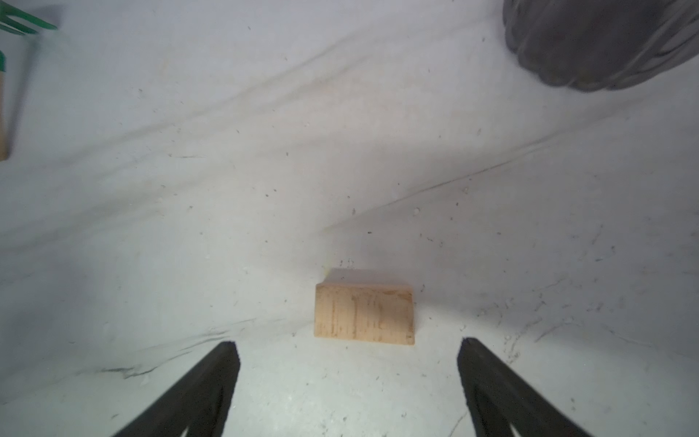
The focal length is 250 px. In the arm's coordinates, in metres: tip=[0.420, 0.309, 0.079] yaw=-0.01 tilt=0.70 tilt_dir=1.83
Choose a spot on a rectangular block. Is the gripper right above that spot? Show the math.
Rectangular block: at (364, 315)
Where the gripper would land: (365, 326)
Gap right in the image ≈ 0.000 m
Gap up in the image ≈ 0.006 m
Image right, in the arm's axes = (cos(yaw), sin(yaw)) = (cos(-0.01), sin(-0.01)) = (1.000, -0.010)
Image up, in the arm's axes = (-sin(yaw), cos(yaw)) = (0.010, 1.000)
Move = gap right · image right + gap up · image up = 0.000 · (1.000, -0.010) + 0.006 · (0.010, 1.000) = (0.000, 0.006) m
New position = tip + move = (0.420, 0.309) + (0.000, 0.006) = (0.420, 0.315) m
Distance to move = √(0.000² + 0.006²) = 0.006 m
Lined up (within 0.02 m)? 0.006 < 0.02, so yes
